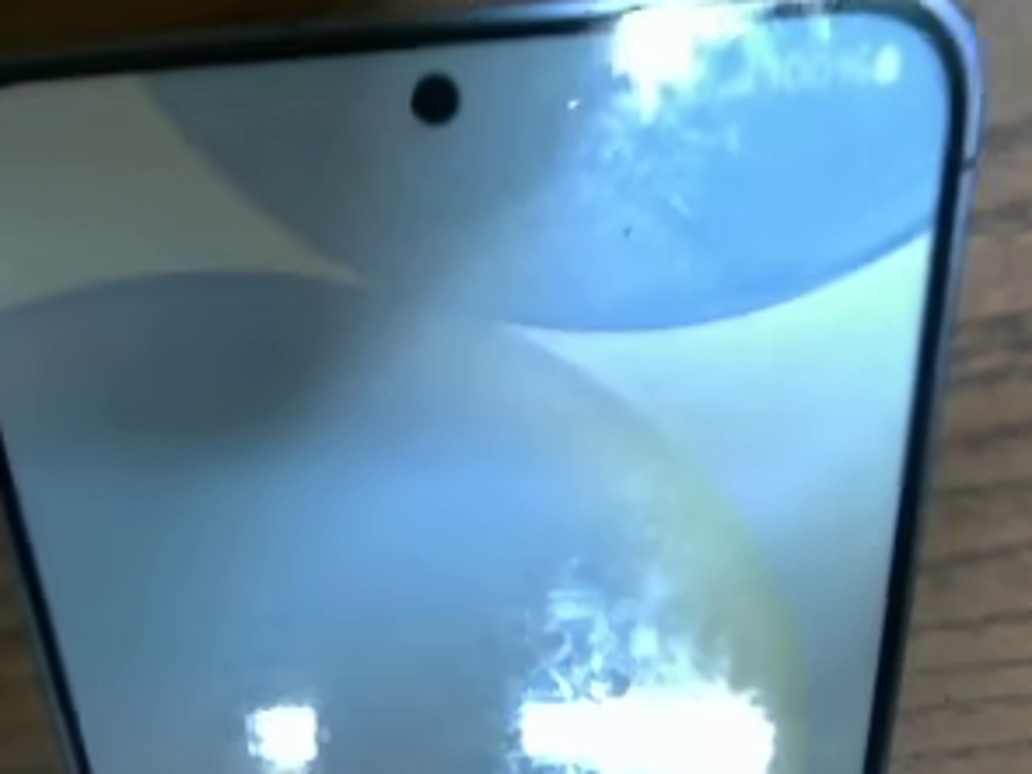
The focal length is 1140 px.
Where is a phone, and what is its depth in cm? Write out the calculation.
Location: (453, 558)
Opposite edges: (22, 579), (911, 579)
Size in pixels = 911 − 22 = 889 px
Actual size ≈ 7.4 cm
Distance from the camera = focal length × actual size / size in pixels = 1140 × 7.4 / 889 = 9.5 cm
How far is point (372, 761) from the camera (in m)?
0.103
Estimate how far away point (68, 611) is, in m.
0.096
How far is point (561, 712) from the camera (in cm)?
10.1
